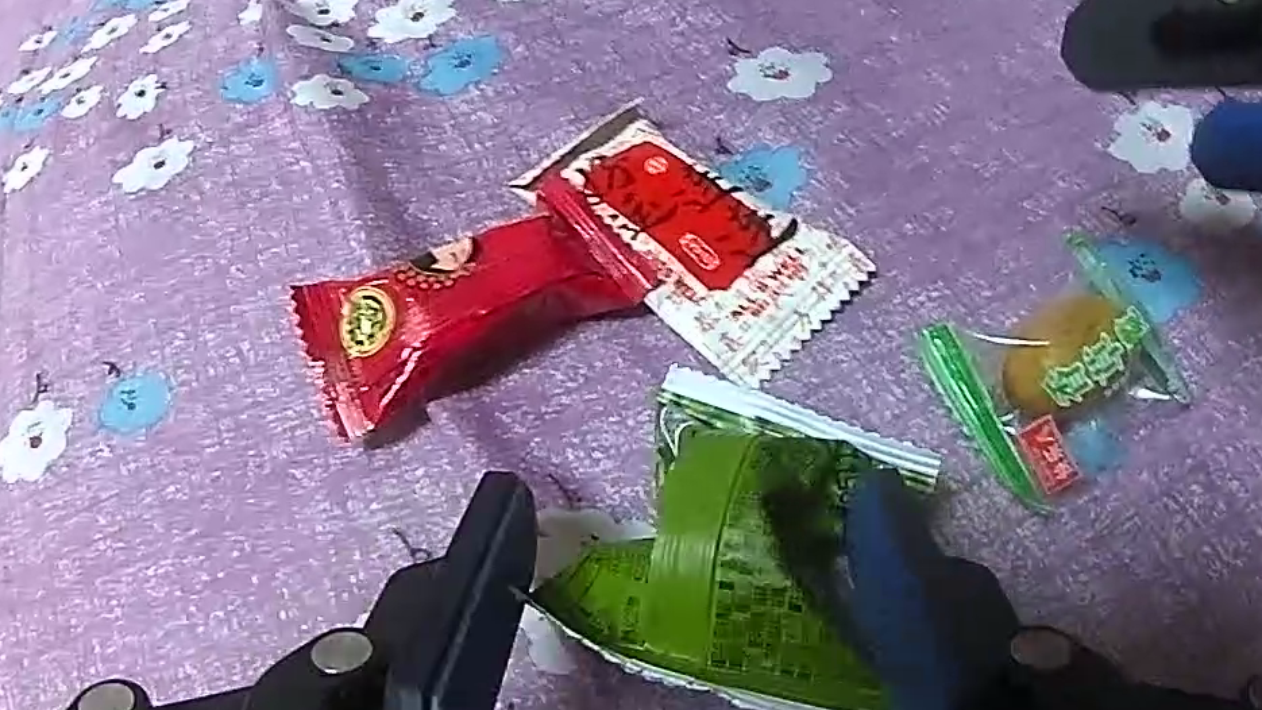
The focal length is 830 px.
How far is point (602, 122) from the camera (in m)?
0.206
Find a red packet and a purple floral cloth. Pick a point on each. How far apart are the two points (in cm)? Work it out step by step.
Red packet: pixel (417, 331), depth ≈ 15.0 cm
Purple floral cloth: pixel (57, 459), depth ≈ 14.7 cm
Offset in the image plane ≈ 10.0 cm
Depth offset = 15.0 − 14.7 = 0.3 cm
Total distance = √(offset in the image plane² + depth offset²) = √(10.0² + 0.3²) = 10.0 cm
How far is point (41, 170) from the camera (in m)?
0.212
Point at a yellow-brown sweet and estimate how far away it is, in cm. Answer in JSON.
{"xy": [1069, 324], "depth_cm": 13.8}
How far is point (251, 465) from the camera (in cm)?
14.8
